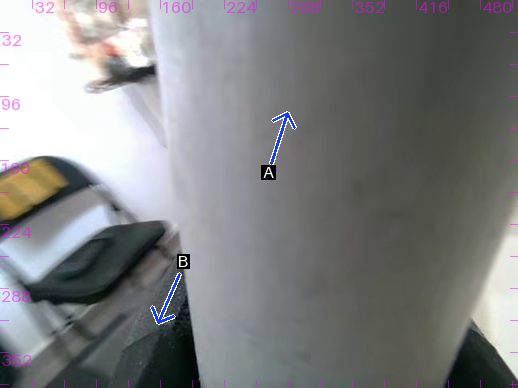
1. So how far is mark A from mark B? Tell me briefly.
Approximately 4.6 centimetres.
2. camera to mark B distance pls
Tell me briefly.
Mark B sits about 6.2 centimetres away.
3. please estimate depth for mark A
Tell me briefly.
Mark A sits about 4.2 centimetres away.
